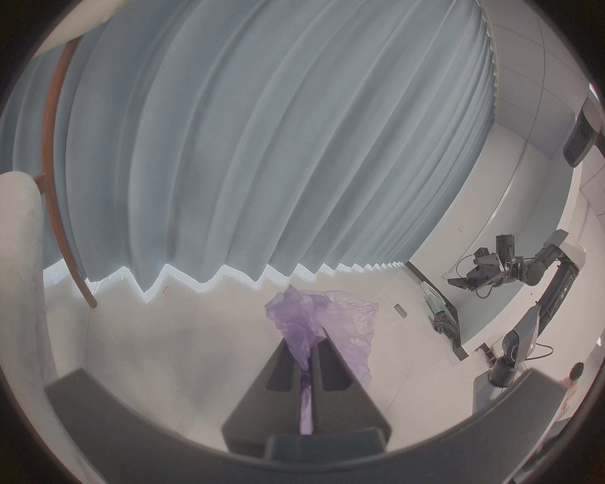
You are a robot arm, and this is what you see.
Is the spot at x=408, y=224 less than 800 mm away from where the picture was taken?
nope

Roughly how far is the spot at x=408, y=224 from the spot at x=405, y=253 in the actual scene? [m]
I'd say 0.735 m.

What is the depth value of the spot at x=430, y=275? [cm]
Maybe 197.6 cm.

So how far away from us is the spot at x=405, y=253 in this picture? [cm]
It's roughly 184.1 cm from the lens.

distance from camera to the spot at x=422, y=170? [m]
It's 0.835 m away.

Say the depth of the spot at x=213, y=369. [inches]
I'd estimate 13.4 in.

